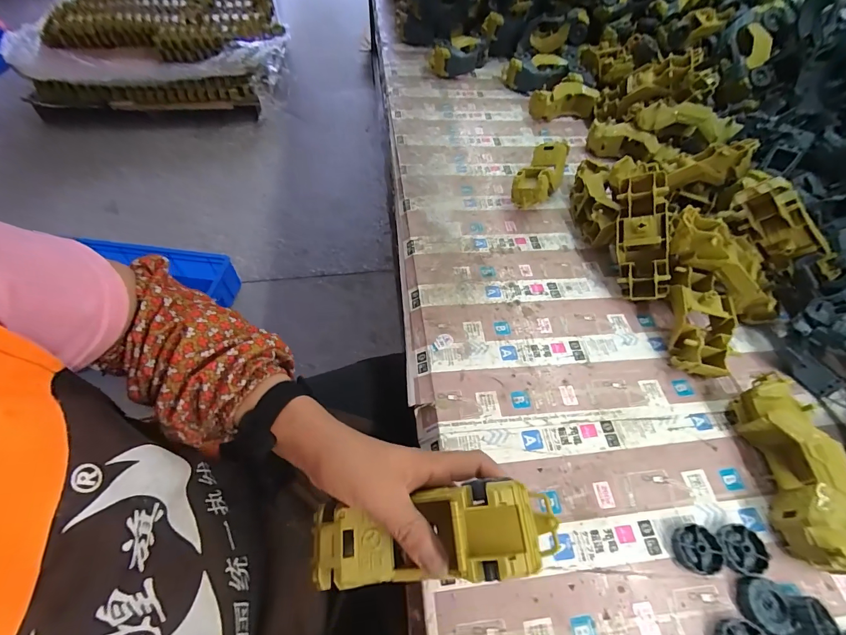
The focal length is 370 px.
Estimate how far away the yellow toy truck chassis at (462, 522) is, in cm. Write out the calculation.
Edge pixels: (313, 538), (559, 525)
Actual span ≈ 16.6 cm
Span in pixels = √((559 − 313)² + (538 − 525)²) = 246 px
Depth = focal length × actual span ÷ span in pixels = 370 × 16.6 ÷ 246 = 25.0 cm
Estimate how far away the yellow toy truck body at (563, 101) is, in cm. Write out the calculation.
Edge pixels: (528, 102), (598, 99)
Actual span ≈ 14.6 cm
Span in pixels = √((598 − 528)² + (102 − 99)²) = 70 px
Depth = focal length × actual span ÷ span in pixels = 370 × 14.6 ÷ 70 = 77.2 cm
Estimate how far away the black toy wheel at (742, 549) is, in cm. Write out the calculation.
Edge pixels: (718, 529), (767, 568)
Actual span ≈ 5.7 cm
Span in pixels = √((767 − 718)² + (568 − 529)²) = 63 px
Depth = focal length × actual span ÷ span in pixels = 370 × 5.7 ÷ 63 = 33.5 cm
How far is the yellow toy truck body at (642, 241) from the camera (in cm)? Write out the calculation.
Edge pixels: (640, 164), (644, 301)
Actual span ≈ 17.8 cm
Span in pixels = √((644 − 640)² + (301 − 164)²) = 137 px
Depth = focal length × actual span ÷ span in pixels = 370 × 17.8 ÷ 137 = 48.1 cm
